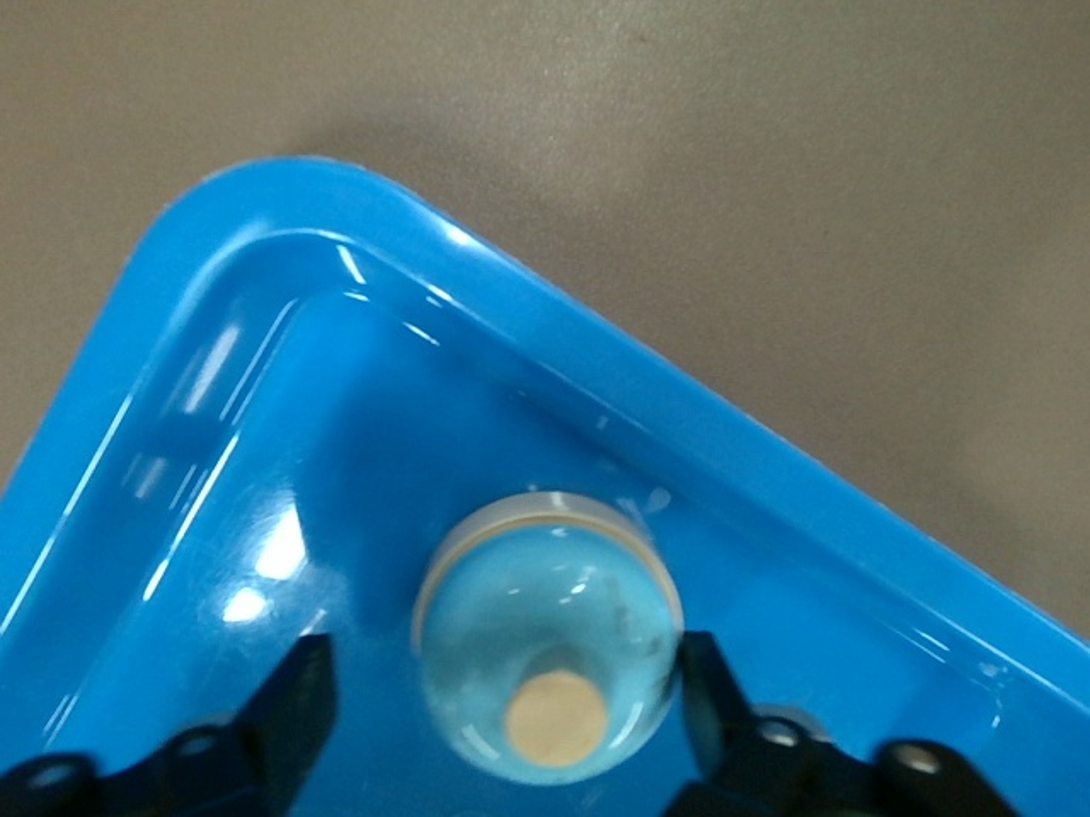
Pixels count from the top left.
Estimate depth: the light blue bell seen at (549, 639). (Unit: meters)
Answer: 0.132 m
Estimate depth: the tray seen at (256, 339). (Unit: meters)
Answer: 0.144 m
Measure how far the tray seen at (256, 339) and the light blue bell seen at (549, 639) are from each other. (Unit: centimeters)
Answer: 9.0 cm
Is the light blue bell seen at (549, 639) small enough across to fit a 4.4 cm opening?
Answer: no
